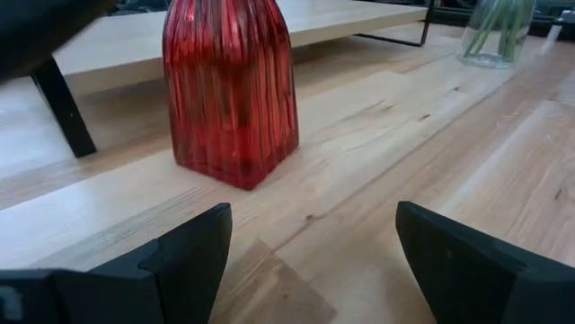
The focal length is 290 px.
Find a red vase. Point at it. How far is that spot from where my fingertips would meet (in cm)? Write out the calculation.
Where the fingertips would meet: at (316, 215), depth ≈ 11.0 cm
Red vase: at (226, 36), depth ≈ 11.5 cm
Forward = object depth - fingertip depth = 11.5 - 11.0 = 0.5 cm
Right of the fingertips ≈ -3.5 cm
Down from the fingertips ≈ -7.0 cm
Total distance = √(forward² + right² + down²) = √(0.5² + (-3.5)² + (-7.0)²) = 7.8 cm
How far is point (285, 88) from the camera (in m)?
0.144
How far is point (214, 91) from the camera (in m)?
0.125
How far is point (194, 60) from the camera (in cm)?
12.2
